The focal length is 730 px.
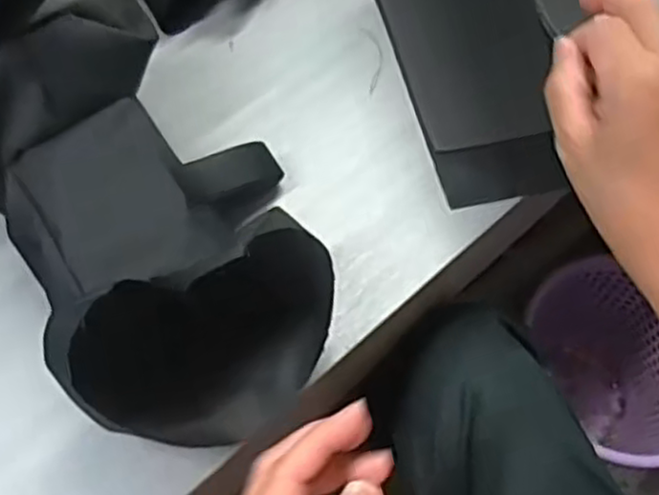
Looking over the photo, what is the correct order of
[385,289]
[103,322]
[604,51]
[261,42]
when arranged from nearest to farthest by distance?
1. [604,51]
2. [103,322]
3. [385,289]
4. [261,42]

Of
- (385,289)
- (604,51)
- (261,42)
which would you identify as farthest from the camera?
(261,42)

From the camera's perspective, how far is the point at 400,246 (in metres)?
0.490

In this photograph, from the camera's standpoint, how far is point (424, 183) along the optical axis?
0.509 m

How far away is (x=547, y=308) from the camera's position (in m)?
1.165

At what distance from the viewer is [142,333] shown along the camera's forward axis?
0.414 metres

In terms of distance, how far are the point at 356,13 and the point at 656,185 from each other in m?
0.312

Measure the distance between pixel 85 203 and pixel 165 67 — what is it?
0.519 feet

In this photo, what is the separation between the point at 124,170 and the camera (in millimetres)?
425

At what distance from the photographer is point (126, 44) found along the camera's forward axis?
431 millimetres

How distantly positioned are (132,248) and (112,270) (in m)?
0.017

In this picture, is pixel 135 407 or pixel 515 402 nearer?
pixel 135 407

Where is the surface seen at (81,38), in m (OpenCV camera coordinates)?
(-0.143, -0.120, 0.418)

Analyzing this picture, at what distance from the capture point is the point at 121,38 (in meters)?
0.428

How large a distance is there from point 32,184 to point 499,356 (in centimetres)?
33.0

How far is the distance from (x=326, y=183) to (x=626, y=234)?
0.217m

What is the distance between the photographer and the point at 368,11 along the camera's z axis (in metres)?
0.574

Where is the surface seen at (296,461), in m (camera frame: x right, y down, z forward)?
(-0.014, 0.093, 0.315)

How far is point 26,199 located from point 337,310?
0.200 meters

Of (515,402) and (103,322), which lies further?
(515,402)

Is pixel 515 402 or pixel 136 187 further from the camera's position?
pixel 515 402

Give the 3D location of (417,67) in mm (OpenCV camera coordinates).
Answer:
(66, -134, 547)

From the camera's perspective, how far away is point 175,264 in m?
0.418
